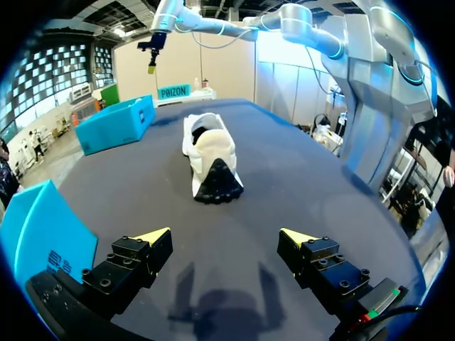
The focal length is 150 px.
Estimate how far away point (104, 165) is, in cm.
37.3
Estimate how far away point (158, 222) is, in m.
0.226
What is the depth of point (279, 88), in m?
2.094
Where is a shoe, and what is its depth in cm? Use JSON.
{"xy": [210, 160], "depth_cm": 21.9}
